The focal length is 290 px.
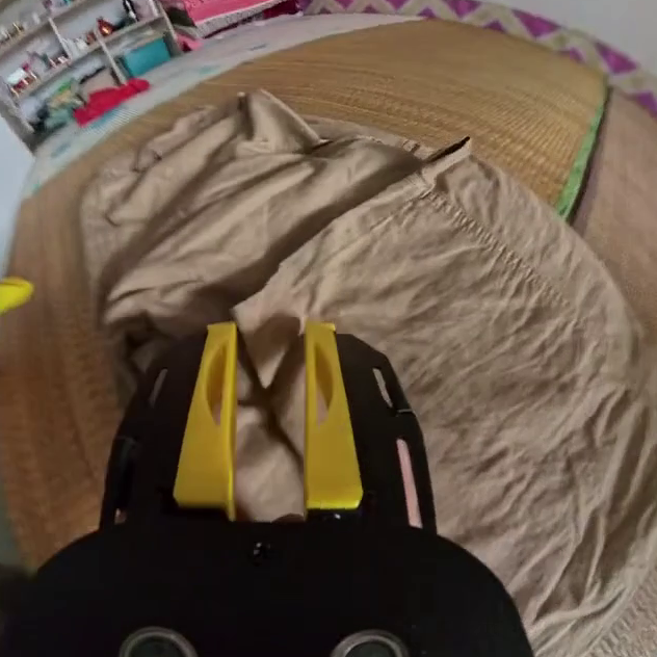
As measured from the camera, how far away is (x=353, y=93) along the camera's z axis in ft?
1.33

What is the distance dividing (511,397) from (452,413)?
4.2 cm

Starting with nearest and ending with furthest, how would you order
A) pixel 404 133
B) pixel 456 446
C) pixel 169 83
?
pixel 456 446
pixel 404 133
pixel 169 83

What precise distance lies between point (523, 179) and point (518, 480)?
29.2 cm

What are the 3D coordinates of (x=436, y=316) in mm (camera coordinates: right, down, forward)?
(70, -8, 187)

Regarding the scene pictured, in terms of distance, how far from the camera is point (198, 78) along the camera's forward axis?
635mm

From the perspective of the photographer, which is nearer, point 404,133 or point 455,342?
point 455,342

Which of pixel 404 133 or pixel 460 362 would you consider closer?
pixel 460 362

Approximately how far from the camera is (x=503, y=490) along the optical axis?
5.53 inches

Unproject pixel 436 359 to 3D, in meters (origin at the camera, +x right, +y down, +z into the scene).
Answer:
(0.066, 0.018, 0.177)

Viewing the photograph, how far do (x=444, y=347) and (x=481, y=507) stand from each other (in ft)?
0.32

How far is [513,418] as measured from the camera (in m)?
0.16

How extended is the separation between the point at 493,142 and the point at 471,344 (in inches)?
11.63

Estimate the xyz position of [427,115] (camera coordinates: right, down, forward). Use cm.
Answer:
(15.1, -29.1, 34.6)

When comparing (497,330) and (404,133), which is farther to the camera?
(404,133)

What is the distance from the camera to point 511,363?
173 mm

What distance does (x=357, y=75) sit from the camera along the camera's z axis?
449 millimetres

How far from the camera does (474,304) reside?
188 mm

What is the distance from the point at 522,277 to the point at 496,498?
14.9 cm

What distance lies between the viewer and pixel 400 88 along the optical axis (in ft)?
1.31

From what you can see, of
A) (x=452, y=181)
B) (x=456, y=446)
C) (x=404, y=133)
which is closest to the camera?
(x=456, y=446)

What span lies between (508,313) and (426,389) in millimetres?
81

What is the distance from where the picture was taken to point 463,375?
0.561 ft
